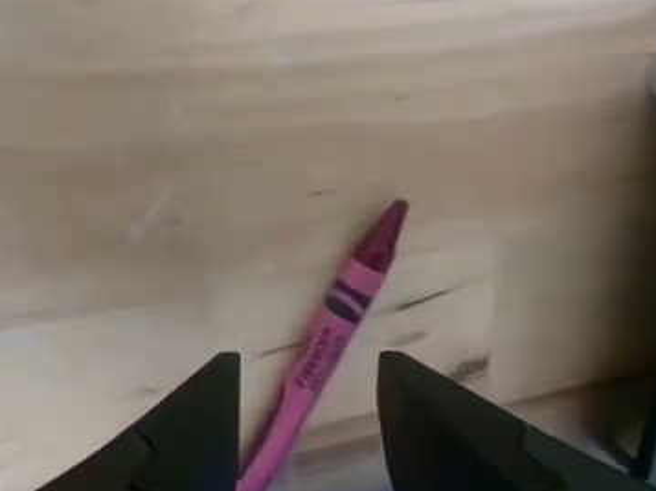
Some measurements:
- gripper lateral delta to the maroon crayon located at x=322, y=344: Right: 0.3 cm
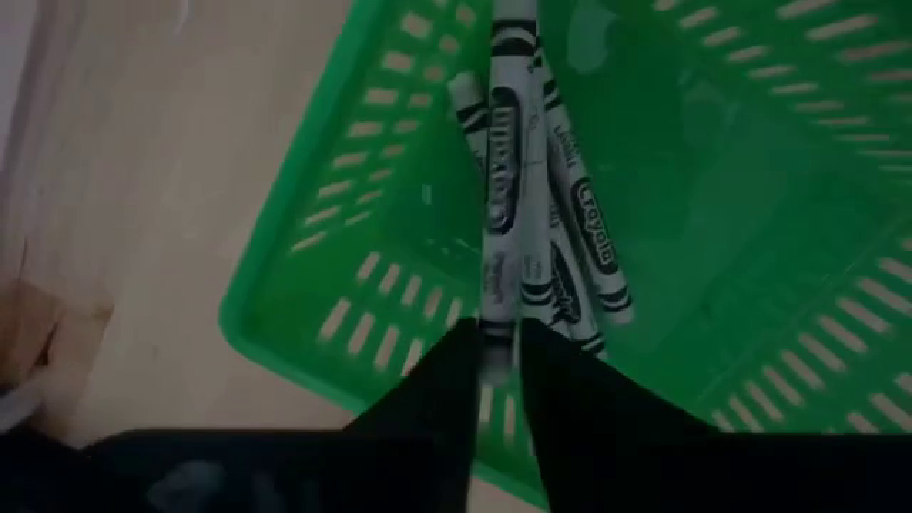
- gripper lateral delta to the grey crayon located at x=496, y=185: Left: 0.2 cm
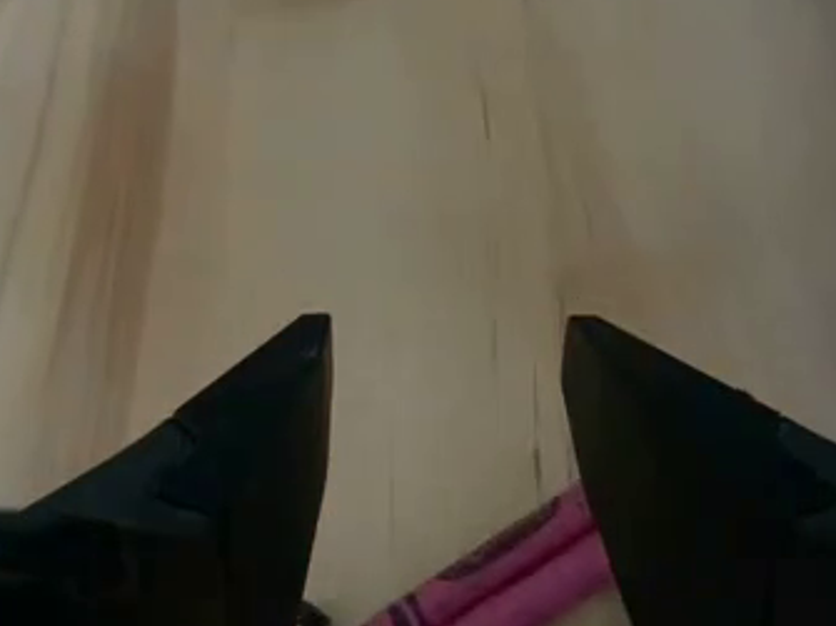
- gripper lateral delta to the crayons located at x=490, y=572: Right: 1.1 cm
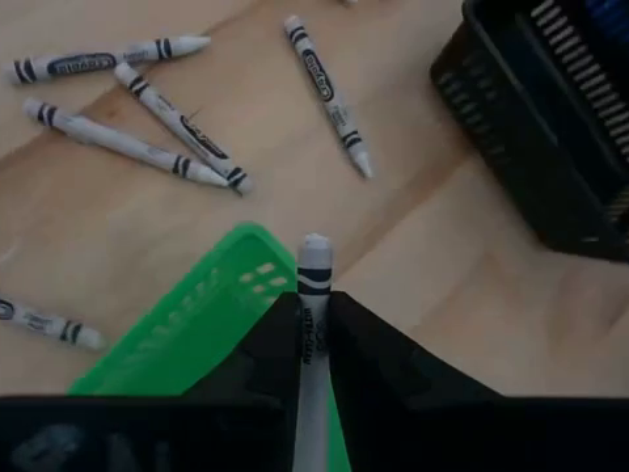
- gripper lateral delta to the black slotted plastic basket located at x=569, y=118: Right: 17.6 cm
